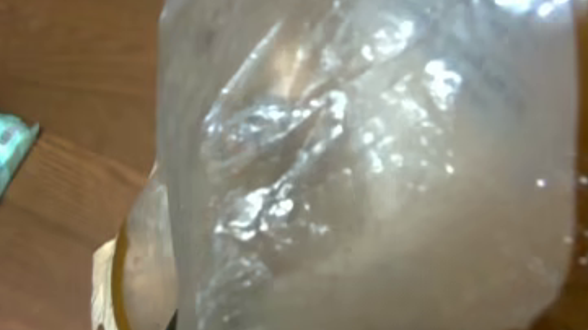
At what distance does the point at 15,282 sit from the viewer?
473 mm

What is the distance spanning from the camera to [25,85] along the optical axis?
0.534 meters

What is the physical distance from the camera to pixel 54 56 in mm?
540

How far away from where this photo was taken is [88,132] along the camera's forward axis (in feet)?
1.667

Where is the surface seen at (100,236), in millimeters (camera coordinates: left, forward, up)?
(179, 475, -66)

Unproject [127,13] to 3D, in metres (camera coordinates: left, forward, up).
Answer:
(0.178, 0.543, 0.162)

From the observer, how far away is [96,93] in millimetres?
519

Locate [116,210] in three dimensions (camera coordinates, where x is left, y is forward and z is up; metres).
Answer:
(0.165, 0.480, -0.042)

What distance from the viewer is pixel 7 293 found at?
18.57 inches

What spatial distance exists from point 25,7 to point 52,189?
0.228 meters

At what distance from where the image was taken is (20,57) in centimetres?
54.5

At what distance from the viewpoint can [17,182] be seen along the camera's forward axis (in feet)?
1.648

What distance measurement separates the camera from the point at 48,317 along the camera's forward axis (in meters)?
0.460

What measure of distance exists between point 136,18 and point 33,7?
0.132 m
